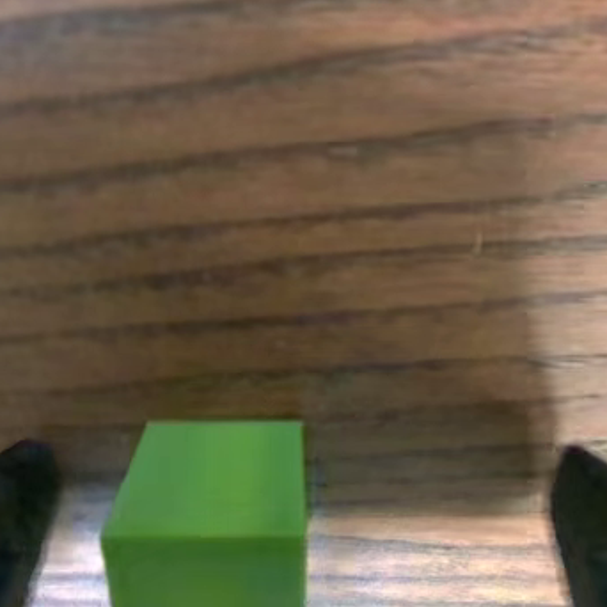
**What's the camera's distance to the green cube located at column 206, row 512 in cm?**
7.5

**The green cube located at column 206, row 512 on the left side of the tool?**
Yes.

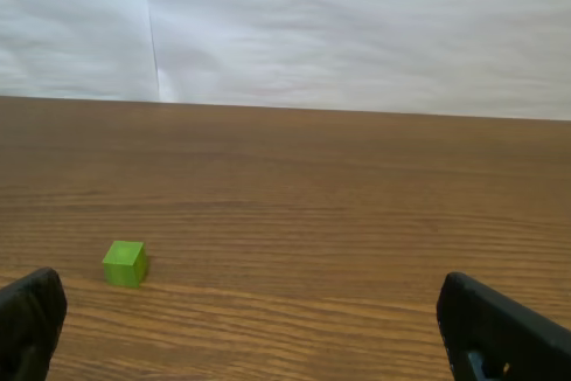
**What's the camera's distance to the green cube located at column 126, row 263 in cm?**
30.5

**The green cube located at column 126, row 263 on the left side of the tool?**
Yes.

